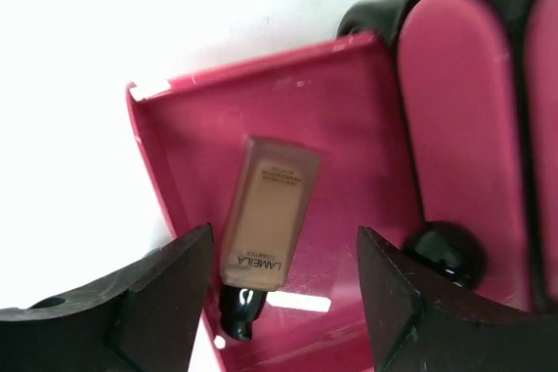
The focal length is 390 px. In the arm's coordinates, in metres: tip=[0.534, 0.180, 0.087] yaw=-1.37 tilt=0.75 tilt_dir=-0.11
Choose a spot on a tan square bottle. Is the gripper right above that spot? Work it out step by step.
Tan square bottle: at (279, 172)
Going straight down, the gripper lands at: (269, 220)
Error right in the image ≈ 0.006 m
Error up in the image ≈ 0.022 m
Image right, in the arm's axes = (cos(yaw), sin(yaw)) = (cos(-1.37), sin(-1.37)) = (0.199, -0.980)
Image up, in the arm's axes = (-sin(yaw), cos(yaw)) = (0.980, 0.199)
Move = error right · image right + error up · image up = 0.006 · (0.199, -0.980) + 0.022 · (0.980, 0.199) = (0.023, -0.002) m
Goal = tip + move = (0.534, 0.180) + (0.023, -0.002) = (0.557, 0.178) m
Distance to move = √(0.023² + (-0.002)²) = 0.023 m
Lined up (within 0.02 m)? 0.023 ≥ 0.02, so no
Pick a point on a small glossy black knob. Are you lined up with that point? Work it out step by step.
Small glossy black knob: at (444, 247)
Going straight down, the gripper lands at: (269, 220)
Error right in the image ≈ 0.051 m
Error up in the image ≈ 0.001 m
Image right, in the arm's axes = (cos(yaw), sin(yaw)) = (cos(-1.37), sin(-1.37)) = (0.199, -0.980)
Image up, in the arm's axes = (-sin(yaw), cos(yaw)) = (0.980, 0.199)
Move = error right · image right + error up · image up = 0.051 · (0.199, -0.980) + 0.001 · (0.980, 0.199) = (0.011, -0.050) m
Goal = tip + move = (0.534, 0.180) + (0.011, -0.050) = (0.545, 0.130) m
Distance to move = √(0.011² + (-0.050)²) = 0.051 m
Lined up (within 0.02 m)? 0.051 ≥ 0.02, so no
